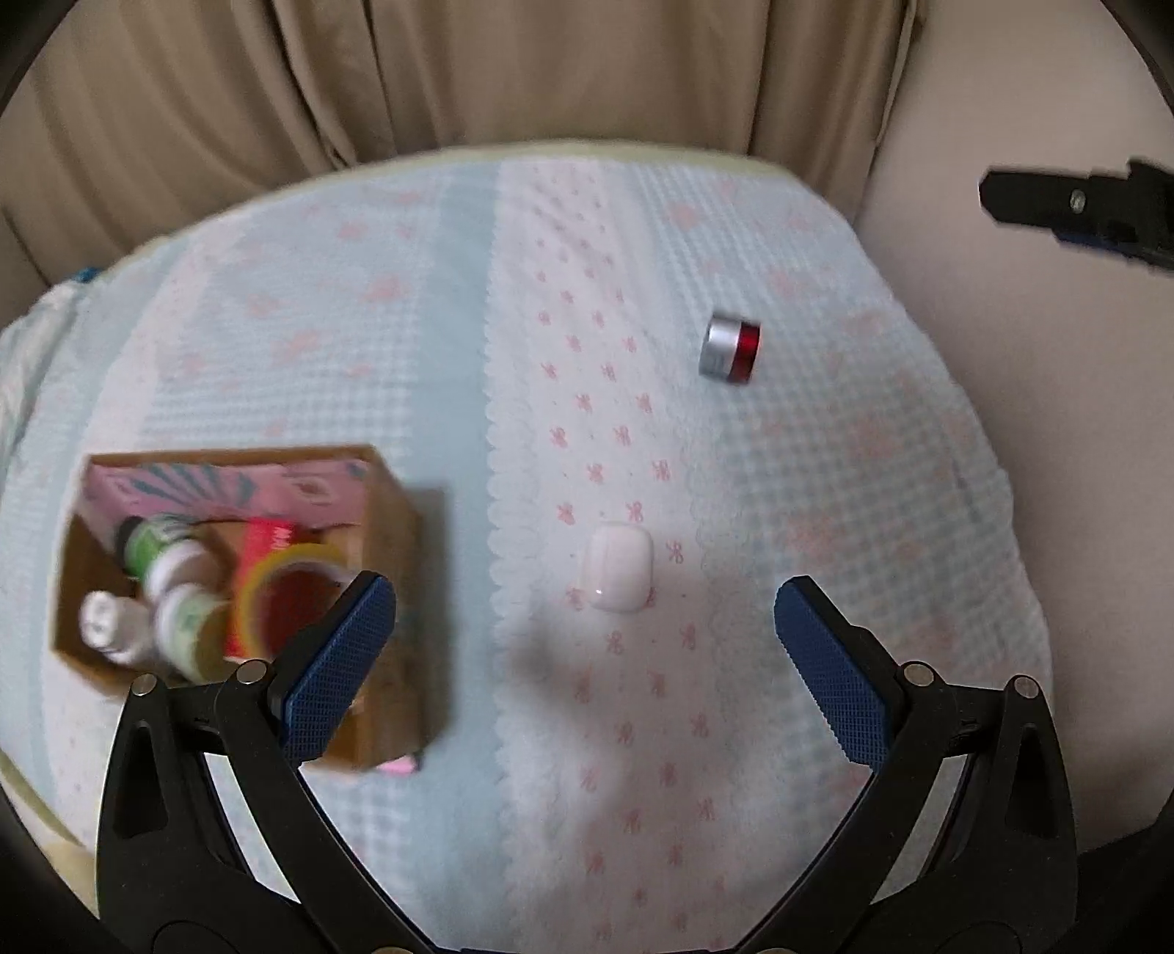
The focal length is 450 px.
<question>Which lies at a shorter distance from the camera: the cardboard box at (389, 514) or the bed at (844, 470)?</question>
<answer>The cardboard box.</answer>
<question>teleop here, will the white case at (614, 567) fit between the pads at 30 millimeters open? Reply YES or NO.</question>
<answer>NO.</answer>
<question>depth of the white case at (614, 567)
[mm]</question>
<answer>About 305 millimeters.</answer>
